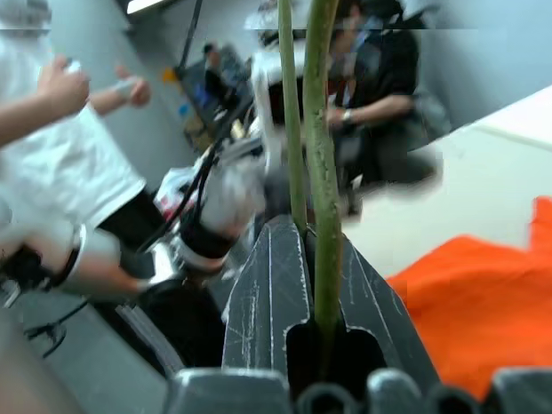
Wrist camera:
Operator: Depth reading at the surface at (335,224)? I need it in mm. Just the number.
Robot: 63
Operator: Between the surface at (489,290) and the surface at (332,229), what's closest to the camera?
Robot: surface at (332,229)
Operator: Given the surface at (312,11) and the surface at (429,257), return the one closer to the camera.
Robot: surface at (312,11)
